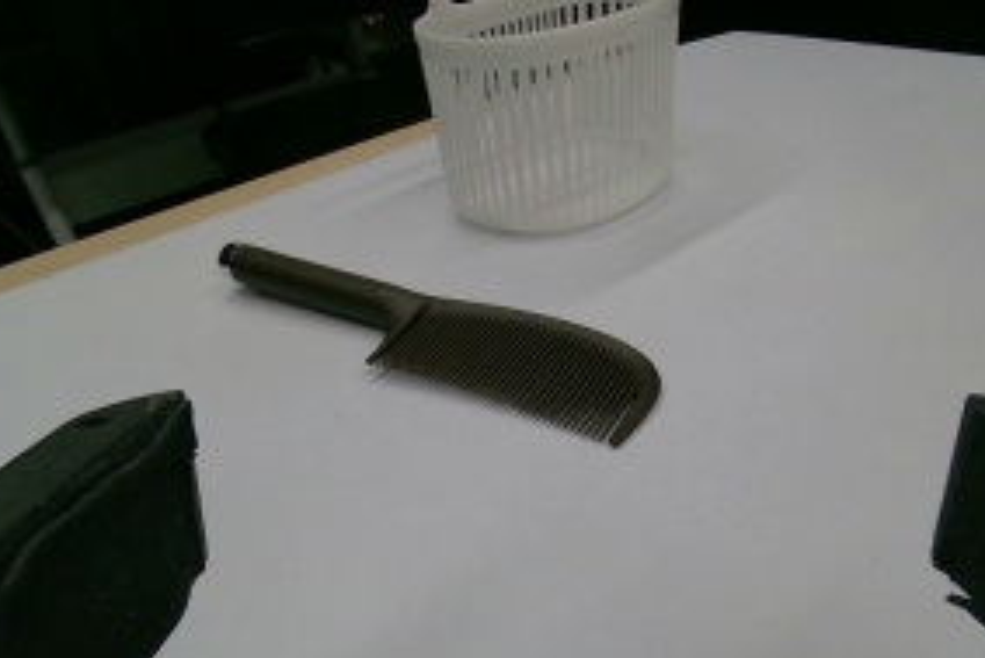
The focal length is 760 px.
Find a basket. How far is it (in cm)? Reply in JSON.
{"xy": [548, 71], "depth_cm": 31.7}
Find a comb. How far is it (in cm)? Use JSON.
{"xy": [544, 367], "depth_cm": 27.4}
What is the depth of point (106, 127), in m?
1.685
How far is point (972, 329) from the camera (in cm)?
27.8
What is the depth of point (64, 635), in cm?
6.7
